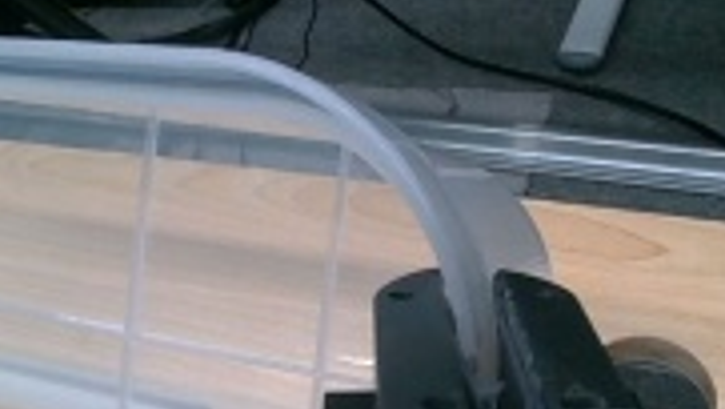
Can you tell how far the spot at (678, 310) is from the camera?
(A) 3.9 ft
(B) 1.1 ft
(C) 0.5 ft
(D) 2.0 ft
B
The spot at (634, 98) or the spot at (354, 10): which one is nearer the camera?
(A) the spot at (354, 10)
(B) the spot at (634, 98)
B
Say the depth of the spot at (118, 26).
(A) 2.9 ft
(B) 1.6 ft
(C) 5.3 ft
C
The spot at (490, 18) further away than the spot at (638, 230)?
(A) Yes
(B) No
A
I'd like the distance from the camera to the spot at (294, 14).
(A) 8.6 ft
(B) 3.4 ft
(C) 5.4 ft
C
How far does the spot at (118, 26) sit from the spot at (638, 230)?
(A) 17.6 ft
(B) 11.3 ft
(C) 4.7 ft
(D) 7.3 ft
C
